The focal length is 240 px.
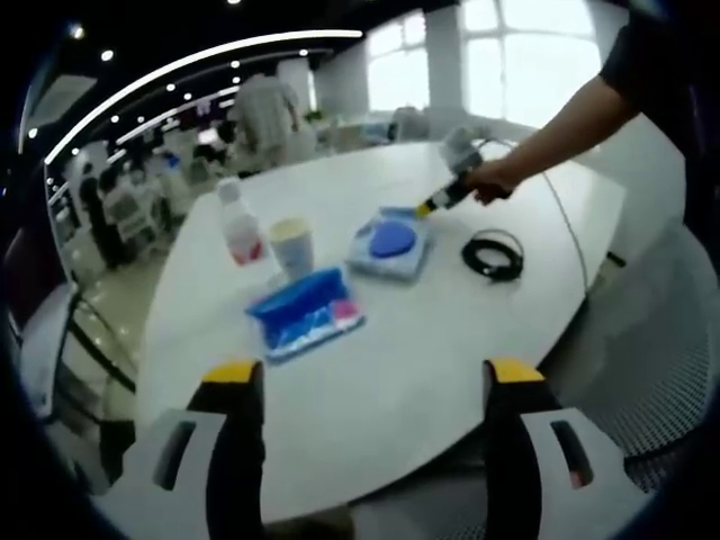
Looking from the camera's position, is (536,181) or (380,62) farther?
(380,62)

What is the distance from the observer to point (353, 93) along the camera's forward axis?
4003 millimetres

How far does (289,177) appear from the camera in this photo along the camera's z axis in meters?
0.856

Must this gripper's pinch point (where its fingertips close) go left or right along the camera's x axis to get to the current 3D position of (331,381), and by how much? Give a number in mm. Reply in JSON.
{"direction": "left", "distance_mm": 38}

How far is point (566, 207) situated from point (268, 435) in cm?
85.4

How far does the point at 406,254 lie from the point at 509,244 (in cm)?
20.3

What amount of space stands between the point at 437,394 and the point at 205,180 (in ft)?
8.315

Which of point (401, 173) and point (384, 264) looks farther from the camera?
point (401, 173)

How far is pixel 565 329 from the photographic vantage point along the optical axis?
0.233 m

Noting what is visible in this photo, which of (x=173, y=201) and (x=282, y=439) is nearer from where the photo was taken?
(x=282, y=439)

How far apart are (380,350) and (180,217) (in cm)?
367.0

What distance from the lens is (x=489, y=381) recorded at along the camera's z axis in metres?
0.089

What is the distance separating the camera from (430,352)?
0.243m

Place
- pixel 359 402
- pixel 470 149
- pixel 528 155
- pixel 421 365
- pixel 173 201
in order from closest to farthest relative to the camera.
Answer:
pixel 359 402
pixel 421 365
pixel 528 155
pixel 470 149
pixel 173 201

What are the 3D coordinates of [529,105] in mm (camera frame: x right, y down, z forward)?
(1629, -1639, 1623)

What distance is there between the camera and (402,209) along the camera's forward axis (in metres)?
0.481

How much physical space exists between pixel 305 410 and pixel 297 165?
105.1cm

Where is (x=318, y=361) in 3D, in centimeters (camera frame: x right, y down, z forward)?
(-5.6, 10.6, 24.4)

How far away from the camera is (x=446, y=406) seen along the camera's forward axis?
191mm

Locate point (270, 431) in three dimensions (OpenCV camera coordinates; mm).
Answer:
(-97, 162, 176)

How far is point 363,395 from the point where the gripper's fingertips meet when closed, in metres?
0.116

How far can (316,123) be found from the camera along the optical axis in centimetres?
299.7

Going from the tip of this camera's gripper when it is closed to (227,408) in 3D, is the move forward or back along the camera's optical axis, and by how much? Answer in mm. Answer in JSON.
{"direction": "back", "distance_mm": 56}

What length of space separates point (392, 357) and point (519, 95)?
280.8cm

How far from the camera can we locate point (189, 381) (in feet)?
0.687

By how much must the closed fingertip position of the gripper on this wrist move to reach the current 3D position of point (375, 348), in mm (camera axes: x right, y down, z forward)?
(8, 42, 130)

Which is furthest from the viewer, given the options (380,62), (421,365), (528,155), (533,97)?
(380,62)
